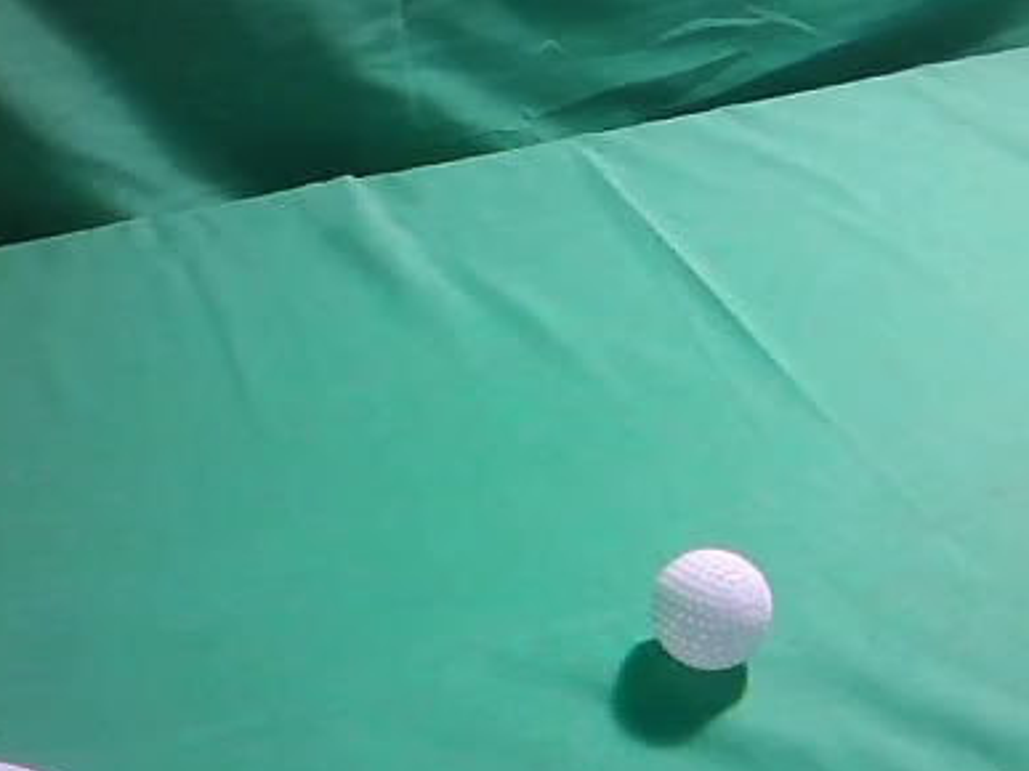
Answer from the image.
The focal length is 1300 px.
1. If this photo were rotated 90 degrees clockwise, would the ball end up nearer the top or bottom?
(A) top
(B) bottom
(B) bottom
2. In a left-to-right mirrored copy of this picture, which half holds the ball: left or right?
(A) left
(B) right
(A) left
